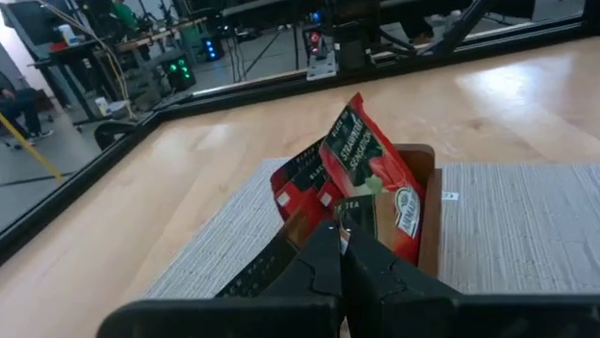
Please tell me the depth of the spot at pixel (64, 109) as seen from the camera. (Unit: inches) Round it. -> 163
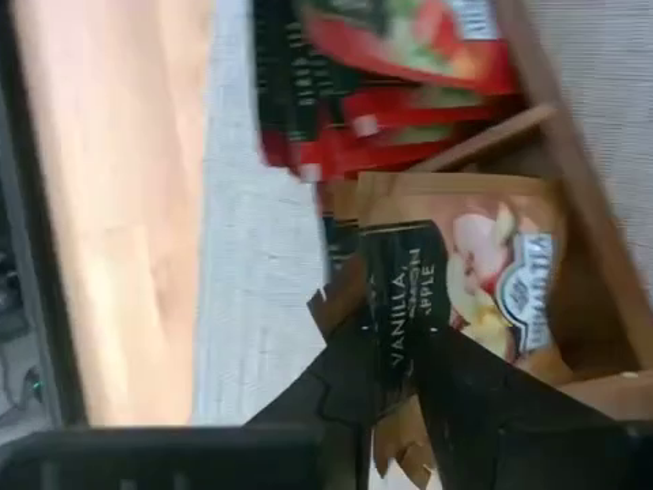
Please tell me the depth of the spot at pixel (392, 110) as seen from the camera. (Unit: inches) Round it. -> 5
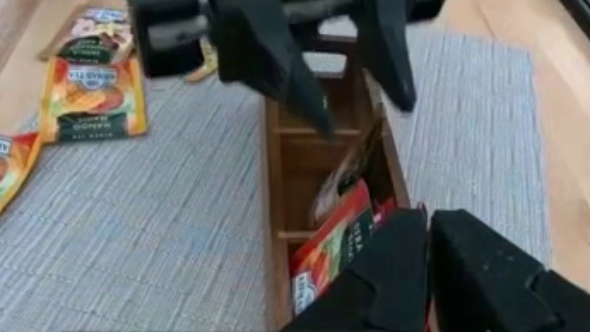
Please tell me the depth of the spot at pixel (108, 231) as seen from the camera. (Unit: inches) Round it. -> 13
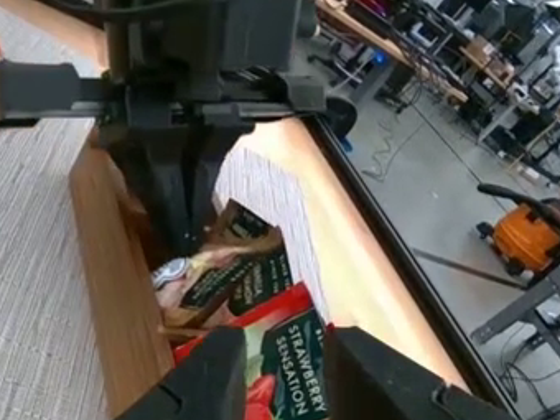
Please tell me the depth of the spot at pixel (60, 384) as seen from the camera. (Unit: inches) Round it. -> 9
